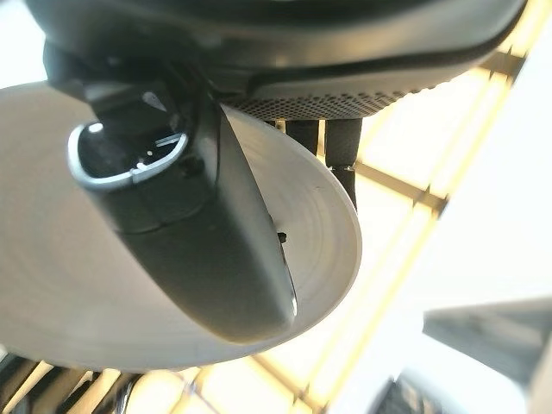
I want to know how far the spot at (x=210, y=275) is from the camera. ~0.066 m
Could you estimate how far the spot at (x=54, y=306) is from the camera? ~0.147 m
Is the spot at (x=75, y=102) nearer the camera than the spot at (x=87, y=355), or is it the reverse? the spot at (x=75, y=102)
Depth estimate for the spot at (x=308, y=223), please. ~0.127 m
